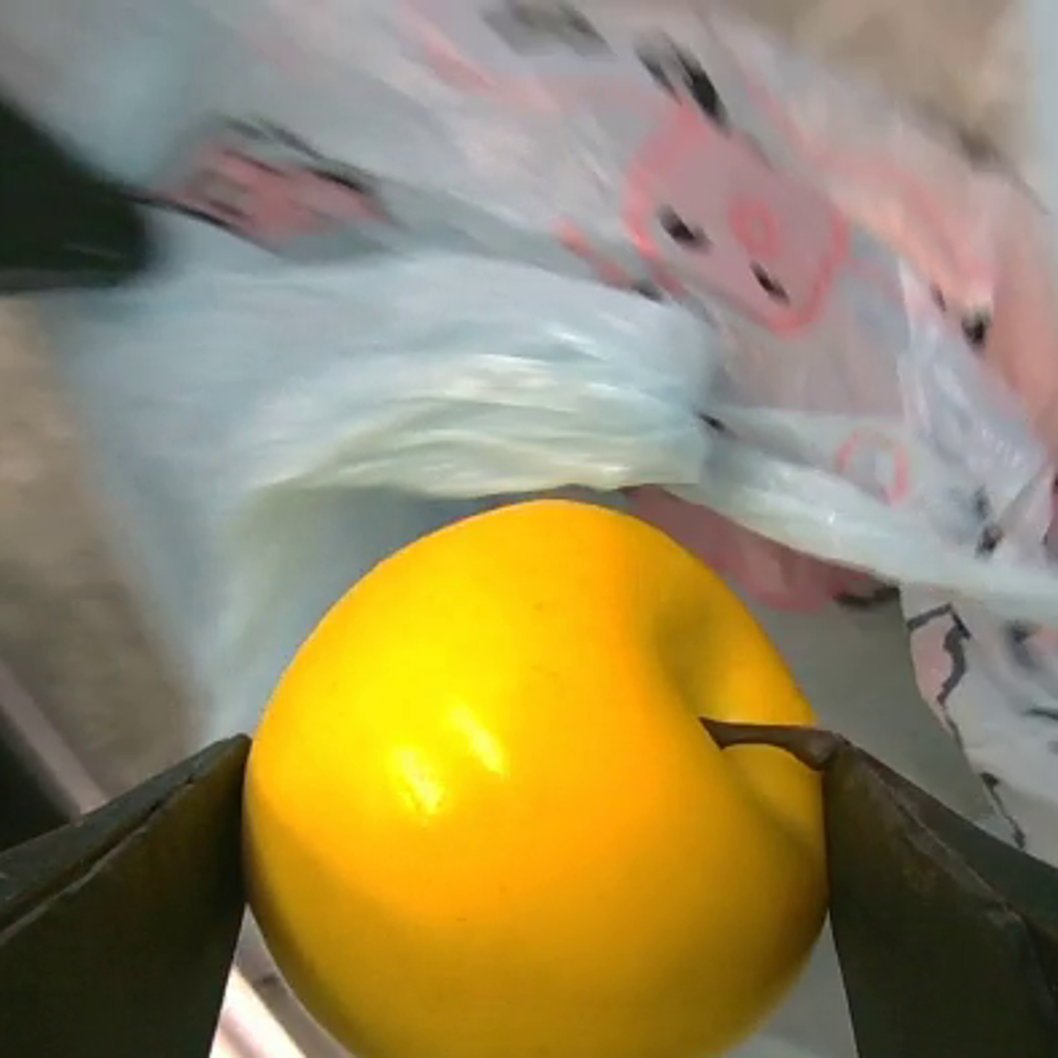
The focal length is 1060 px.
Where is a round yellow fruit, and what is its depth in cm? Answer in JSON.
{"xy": [500, 887], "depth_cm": 11.9}
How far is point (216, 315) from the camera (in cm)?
20.5
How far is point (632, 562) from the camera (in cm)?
14.4
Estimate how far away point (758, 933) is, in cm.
12.8
